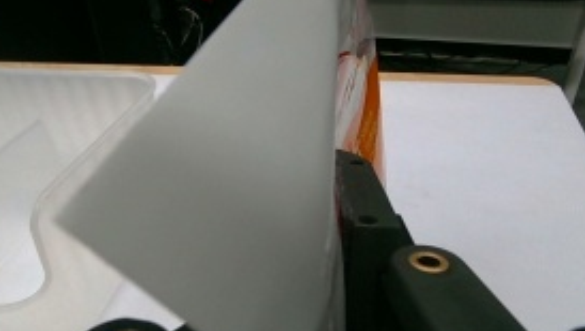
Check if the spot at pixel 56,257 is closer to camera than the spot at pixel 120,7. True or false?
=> true
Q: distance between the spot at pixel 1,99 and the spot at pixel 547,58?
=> Approximately 204.3 cm.
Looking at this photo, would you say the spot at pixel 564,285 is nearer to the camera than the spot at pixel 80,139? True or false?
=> true
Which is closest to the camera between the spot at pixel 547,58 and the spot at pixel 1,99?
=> Looks like the spot at pixel 1,99.
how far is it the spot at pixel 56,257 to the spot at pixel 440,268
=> Somewhere around 17.4 cm.
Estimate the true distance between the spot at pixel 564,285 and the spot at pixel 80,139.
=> About 29.7 cm apart.
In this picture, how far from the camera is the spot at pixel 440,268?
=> Estimated at 7.0 cm.
